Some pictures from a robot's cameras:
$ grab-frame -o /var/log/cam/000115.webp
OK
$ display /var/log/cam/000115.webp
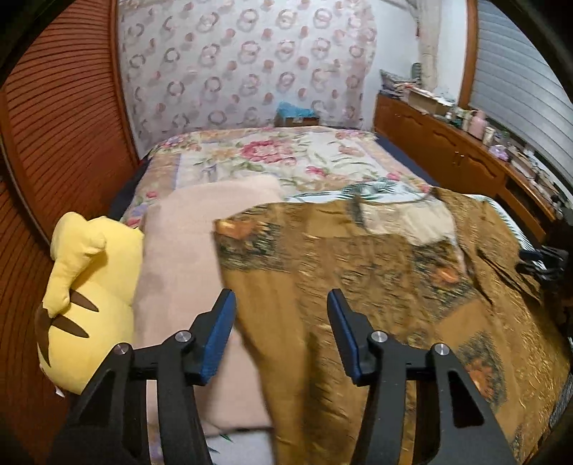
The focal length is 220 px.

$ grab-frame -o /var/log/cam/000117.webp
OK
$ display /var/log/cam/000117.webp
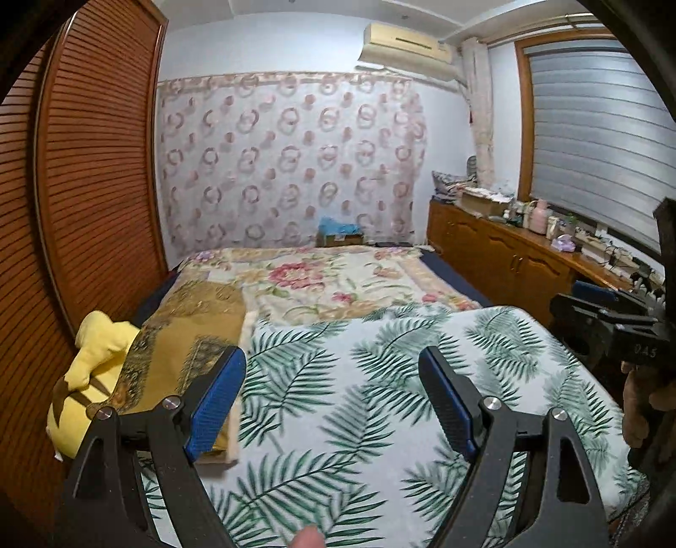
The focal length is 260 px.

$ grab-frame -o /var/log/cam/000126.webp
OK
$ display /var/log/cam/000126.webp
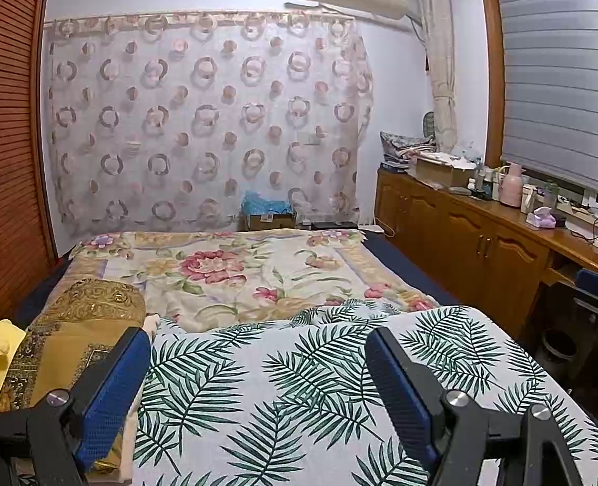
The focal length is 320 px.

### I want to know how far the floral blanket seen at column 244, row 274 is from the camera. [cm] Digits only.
116.6

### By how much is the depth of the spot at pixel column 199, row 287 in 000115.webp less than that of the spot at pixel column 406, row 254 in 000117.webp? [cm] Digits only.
136.2

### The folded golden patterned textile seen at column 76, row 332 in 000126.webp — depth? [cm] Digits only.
27.5

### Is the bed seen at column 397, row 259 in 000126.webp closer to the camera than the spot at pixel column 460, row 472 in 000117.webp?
No

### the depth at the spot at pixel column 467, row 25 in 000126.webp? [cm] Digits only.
166.9

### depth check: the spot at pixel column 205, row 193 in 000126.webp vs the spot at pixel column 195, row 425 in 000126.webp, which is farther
spot at pixel column 205, row 193 in 000126.webp

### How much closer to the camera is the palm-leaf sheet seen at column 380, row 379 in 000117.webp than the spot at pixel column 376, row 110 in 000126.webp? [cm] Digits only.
190.8

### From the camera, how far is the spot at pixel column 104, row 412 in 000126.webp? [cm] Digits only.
6.8

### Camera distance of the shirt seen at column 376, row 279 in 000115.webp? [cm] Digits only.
18.5

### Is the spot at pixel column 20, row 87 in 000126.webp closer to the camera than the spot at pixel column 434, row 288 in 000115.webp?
No

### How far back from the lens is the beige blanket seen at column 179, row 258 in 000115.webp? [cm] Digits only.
16.8

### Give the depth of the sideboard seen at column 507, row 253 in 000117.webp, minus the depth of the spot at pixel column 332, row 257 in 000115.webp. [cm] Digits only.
119.2

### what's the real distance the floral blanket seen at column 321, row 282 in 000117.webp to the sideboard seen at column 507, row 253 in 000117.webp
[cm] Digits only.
120.3

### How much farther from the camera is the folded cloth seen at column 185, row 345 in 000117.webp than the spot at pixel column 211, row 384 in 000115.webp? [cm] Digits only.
14.2

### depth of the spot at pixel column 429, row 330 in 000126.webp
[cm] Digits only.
46.2

